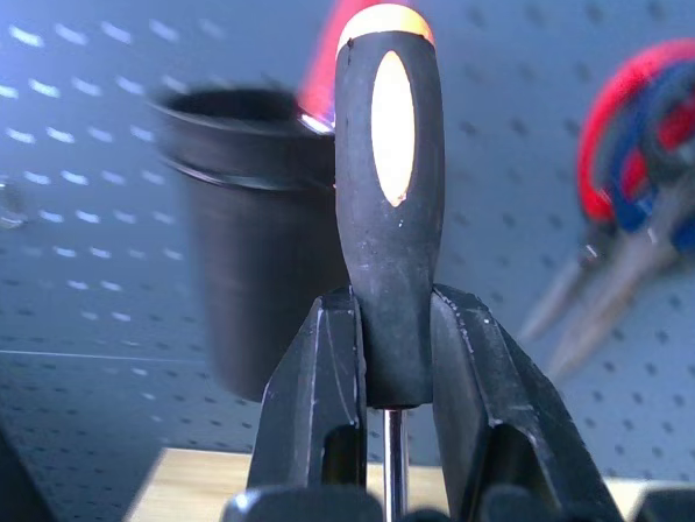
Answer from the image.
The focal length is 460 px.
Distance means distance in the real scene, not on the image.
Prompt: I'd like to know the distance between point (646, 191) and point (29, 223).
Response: ~33.9 cm

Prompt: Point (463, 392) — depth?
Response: ~7.1 cm

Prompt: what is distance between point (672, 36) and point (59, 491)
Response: ~57.8 cm

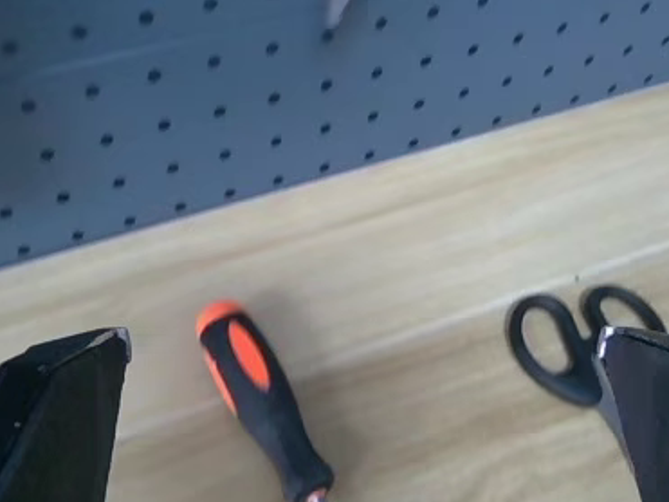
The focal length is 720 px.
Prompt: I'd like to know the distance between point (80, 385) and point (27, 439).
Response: ~1.6 cm

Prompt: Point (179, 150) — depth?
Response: ~29.9 cm

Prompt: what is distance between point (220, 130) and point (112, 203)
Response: ~5.7 cm

